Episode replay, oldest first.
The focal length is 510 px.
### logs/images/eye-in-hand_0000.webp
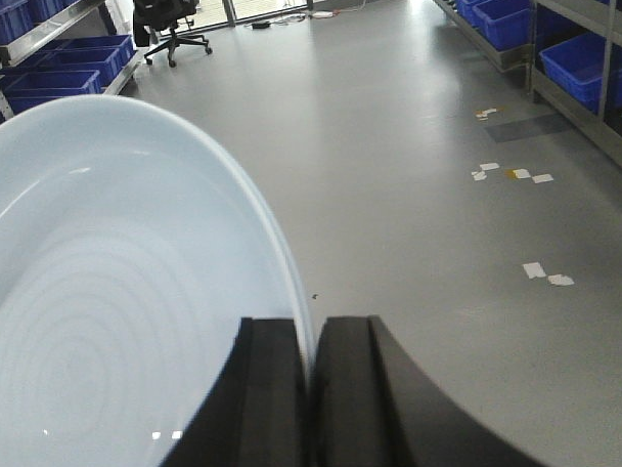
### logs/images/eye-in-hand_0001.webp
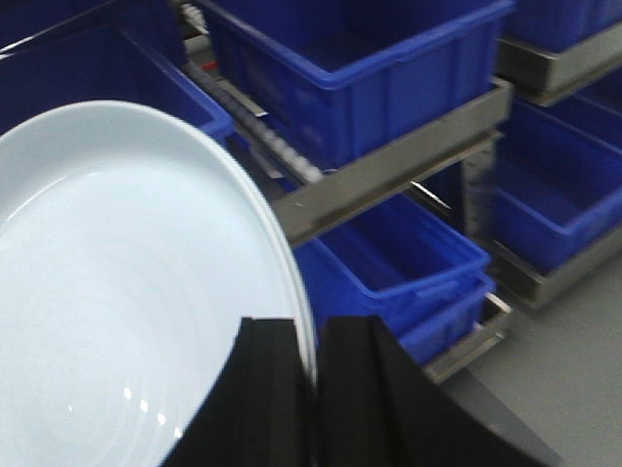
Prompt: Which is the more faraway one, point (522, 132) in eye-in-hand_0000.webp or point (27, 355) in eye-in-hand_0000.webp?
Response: Point (522, 132) in eye-in-hand_0000.webp is the more distant one.

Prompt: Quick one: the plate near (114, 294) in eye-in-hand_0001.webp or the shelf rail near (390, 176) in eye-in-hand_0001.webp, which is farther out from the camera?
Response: That would be the shelf rail.

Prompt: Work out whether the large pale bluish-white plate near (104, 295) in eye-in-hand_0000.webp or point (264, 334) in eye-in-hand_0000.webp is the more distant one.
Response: The large pale bluish-white plate near (104, 295) in eye-in-hand_0000.webp, by depth.

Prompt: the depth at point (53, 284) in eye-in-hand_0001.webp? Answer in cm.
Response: Roughly 20.3 centimeters from the viewpoint.

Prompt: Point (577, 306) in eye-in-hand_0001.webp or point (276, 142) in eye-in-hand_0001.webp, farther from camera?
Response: It would be point (577, 306) in eye-in-hand_0001.webp.

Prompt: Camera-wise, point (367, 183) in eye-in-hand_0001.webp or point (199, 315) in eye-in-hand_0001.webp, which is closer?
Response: Point (199, 315) in eye-in-hand_0001.webp.

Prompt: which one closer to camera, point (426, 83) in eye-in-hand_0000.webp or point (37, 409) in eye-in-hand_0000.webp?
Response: Point (37, 409) in eye-in-hand_0000.webp, it seems.

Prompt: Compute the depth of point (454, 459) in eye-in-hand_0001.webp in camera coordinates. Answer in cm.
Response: I'd say 6.9 centimeters.

